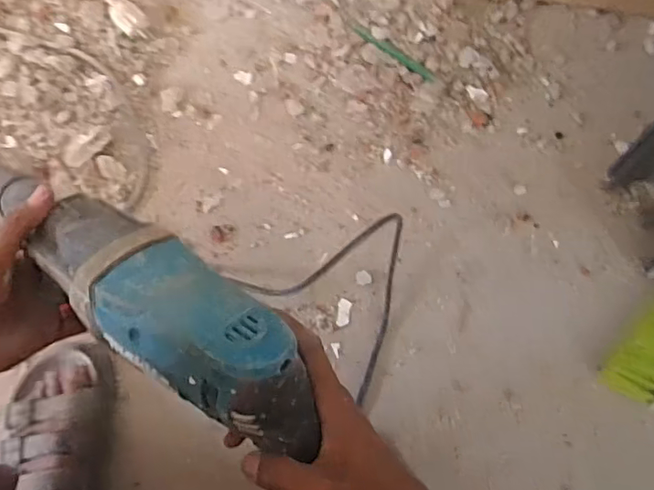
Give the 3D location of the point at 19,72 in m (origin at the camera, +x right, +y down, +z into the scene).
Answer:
(-0.394, -0.222, 0.724)

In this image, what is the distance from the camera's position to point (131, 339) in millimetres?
339

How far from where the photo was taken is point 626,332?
1.908ft

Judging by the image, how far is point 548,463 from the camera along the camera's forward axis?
57.9 cm

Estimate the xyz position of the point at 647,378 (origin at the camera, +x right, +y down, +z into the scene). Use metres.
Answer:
(0.360, 0.149, 0.560)

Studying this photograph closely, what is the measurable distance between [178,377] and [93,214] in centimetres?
14.8

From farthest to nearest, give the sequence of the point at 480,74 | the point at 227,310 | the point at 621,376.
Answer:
the point at 480,74 → the point at 621,376 → the point at 227,310

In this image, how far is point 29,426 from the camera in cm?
60.5

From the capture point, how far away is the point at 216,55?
0.712 m

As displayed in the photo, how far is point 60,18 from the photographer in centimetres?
73.3

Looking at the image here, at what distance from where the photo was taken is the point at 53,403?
2.017ft

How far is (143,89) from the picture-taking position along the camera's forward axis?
2.337ft

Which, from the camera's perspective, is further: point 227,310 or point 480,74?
point 480,74

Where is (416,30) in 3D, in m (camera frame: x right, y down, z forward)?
(0.115, -0.268, 0.660)

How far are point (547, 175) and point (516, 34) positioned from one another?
0.186 meters

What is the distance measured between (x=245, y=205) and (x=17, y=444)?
1.186ft

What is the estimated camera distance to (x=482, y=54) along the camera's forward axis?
0.657m

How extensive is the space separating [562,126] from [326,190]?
30.4cm

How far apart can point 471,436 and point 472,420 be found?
0.018 m

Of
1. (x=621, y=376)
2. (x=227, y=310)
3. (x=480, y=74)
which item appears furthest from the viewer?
(x=480, y=74)

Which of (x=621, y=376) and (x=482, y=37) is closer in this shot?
(x=621, y=376)

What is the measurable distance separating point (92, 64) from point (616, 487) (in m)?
0.821
